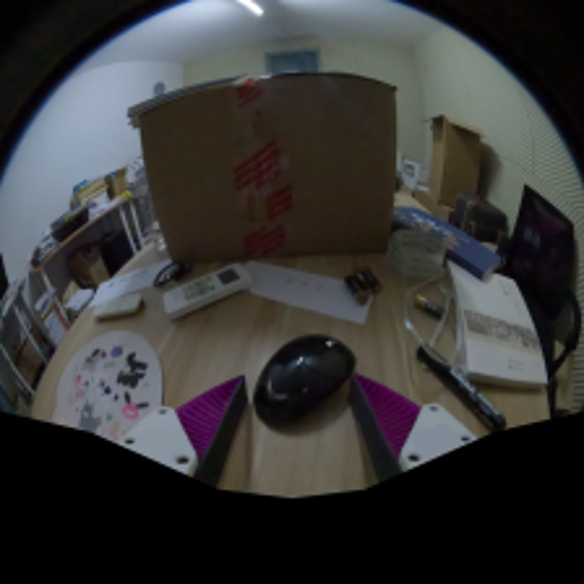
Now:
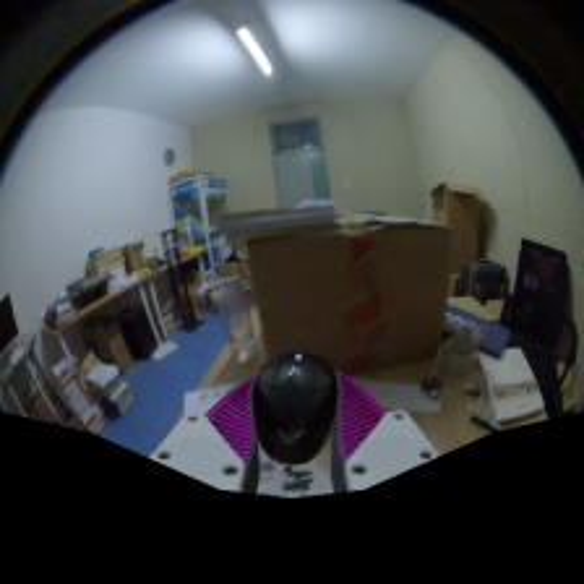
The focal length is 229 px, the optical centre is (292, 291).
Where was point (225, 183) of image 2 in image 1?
hidden
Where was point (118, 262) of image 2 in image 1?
[101, 190]
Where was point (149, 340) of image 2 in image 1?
[128, 261]
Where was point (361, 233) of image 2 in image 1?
[250, 82]
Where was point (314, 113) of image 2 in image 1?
[314, 45]
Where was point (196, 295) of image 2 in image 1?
hidden
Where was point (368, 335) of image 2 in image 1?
[269, 200]
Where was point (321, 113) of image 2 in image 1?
[321, 46]
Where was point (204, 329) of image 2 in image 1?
hidden
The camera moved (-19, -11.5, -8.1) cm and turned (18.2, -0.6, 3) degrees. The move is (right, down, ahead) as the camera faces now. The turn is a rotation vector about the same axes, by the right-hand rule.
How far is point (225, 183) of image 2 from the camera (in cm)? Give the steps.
In image 1: hidden, so can't triangulate
Depth by eye ≈ 359.5 cm
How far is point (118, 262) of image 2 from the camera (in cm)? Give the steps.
In image 1: (101, 190)
Lens distortion: too large to triangulate
Depth by eye ≈ 189.7 cm
